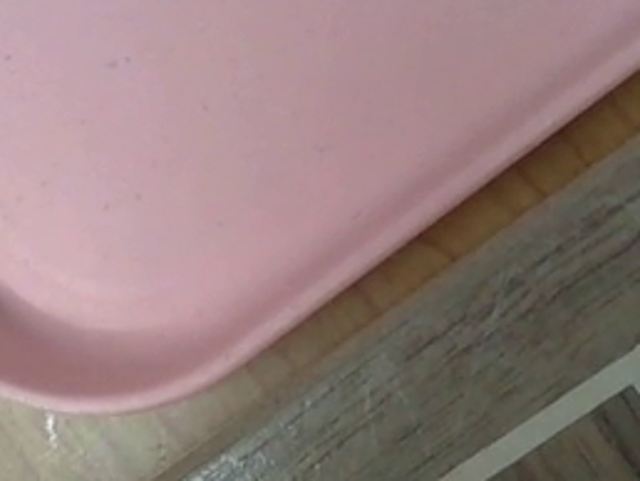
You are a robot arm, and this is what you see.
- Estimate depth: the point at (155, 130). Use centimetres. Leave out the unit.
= 13.5
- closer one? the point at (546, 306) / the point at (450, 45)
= point at (546, 306)
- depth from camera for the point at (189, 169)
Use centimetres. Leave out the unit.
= 13.4
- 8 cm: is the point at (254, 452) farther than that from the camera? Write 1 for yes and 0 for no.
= 1
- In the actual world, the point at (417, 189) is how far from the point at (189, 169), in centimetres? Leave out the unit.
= 3.2
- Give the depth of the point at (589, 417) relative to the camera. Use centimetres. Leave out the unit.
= 10.5
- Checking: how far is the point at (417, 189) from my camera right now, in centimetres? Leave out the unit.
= 12.4
